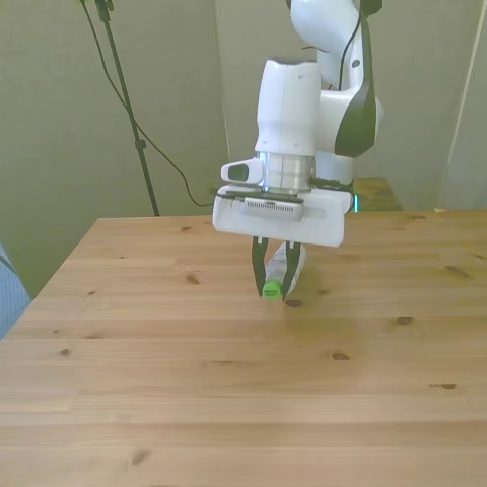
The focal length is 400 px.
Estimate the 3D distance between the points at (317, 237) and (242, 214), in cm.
11.5
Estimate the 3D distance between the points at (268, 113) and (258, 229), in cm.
16.6
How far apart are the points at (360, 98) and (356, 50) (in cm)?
10.5
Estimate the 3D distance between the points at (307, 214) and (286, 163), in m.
0.082
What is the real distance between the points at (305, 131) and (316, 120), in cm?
2.4
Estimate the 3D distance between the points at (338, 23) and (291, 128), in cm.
25.3
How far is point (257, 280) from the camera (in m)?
0.620
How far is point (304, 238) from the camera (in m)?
0.581
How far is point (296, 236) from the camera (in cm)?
58.3
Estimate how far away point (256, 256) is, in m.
0.611
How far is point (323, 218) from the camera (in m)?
0.568
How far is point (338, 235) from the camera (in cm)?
56.9
